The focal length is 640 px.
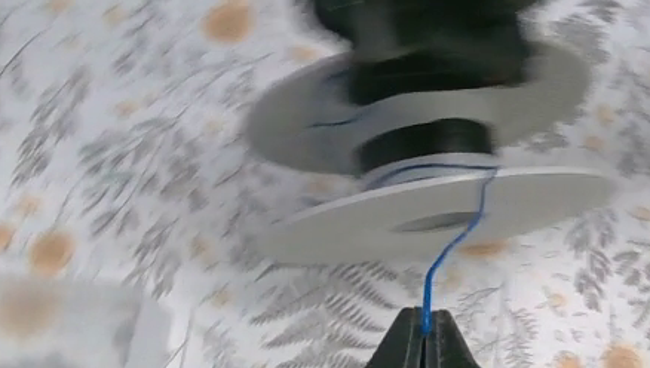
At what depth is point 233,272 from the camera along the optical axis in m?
0.463

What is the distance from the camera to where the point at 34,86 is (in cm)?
53.8

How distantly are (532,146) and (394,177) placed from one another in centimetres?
21.0

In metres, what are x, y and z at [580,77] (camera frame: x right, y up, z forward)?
(0.136, 0.057, 0.326)

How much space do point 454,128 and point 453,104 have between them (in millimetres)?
12

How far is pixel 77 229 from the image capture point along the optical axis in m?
0.485

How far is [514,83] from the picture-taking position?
24.7 cm

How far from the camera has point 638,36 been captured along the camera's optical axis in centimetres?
52.4

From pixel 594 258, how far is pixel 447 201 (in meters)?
0.223

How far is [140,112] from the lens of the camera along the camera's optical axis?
52.3 cm

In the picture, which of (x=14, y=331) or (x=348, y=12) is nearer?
(x=348, y=12)

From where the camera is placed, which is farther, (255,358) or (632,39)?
(632,39)

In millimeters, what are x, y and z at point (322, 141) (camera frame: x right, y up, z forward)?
(0, 22, 345)

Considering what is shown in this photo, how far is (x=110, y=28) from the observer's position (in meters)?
0.557

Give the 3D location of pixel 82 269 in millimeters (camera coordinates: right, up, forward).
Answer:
(-165, -60, 472)

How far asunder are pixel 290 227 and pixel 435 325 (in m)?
0.175

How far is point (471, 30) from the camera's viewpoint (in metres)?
0.206

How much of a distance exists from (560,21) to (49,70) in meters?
0.415

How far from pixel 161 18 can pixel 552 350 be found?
40.5cm

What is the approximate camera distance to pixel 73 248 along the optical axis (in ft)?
1.572

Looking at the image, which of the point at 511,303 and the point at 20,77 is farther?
the point at 20,77

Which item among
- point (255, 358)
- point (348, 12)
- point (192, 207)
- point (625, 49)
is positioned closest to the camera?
point (348, 12)

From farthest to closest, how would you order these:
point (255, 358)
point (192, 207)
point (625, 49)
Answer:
1. point (625, 49)
2. point (192, 207)
3. point (255, 358)
